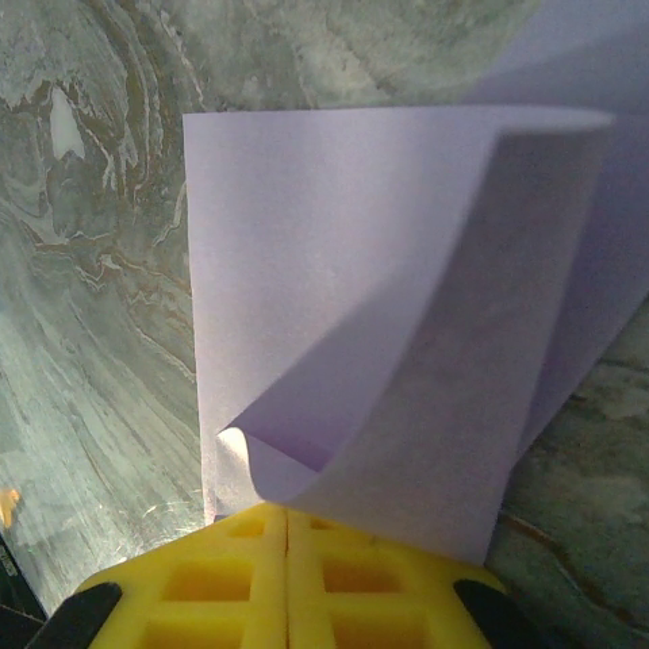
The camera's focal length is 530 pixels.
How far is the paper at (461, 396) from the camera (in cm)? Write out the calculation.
Physical size ≈ 5.5 cm
Opposite edges: (449, 106), (469, 560)
Apparent size = √((469 − 449)² + (560 − 106)²) = 454 px
Distance = focal length × physical size / apparent size = 530 × 5.5 / 454 = 6.4 cm
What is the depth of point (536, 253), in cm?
5.3
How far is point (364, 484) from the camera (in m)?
0.077
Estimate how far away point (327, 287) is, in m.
0.076
